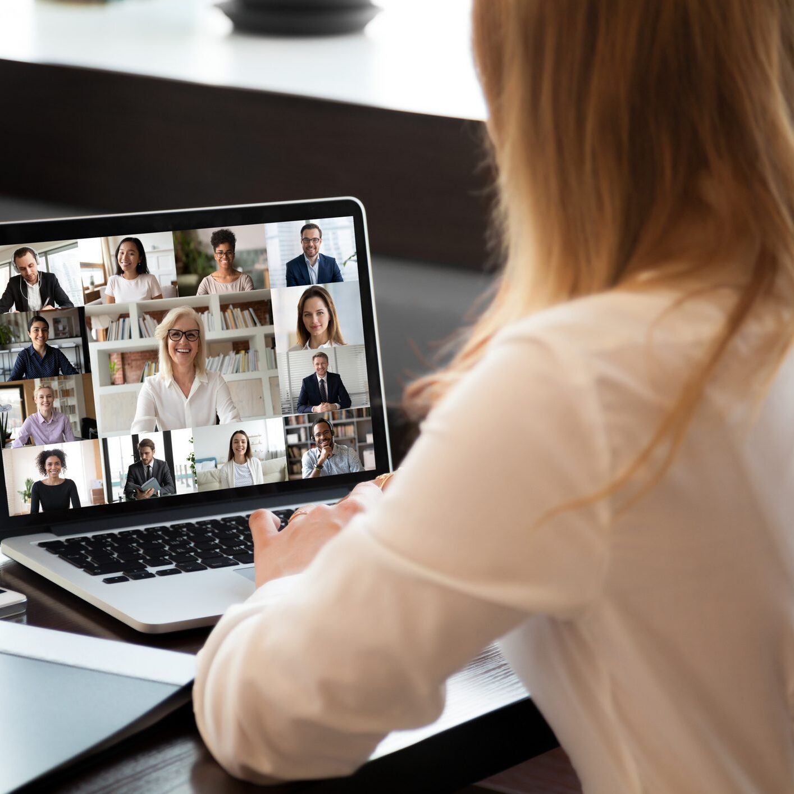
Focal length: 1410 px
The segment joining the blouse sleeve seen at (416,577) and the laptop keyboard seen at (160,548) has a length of 45.3 cm.
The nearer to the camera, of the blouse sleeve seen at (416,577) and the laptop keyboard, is the blouse sleeve.
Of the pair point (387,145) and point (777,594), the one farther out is point (387,145).
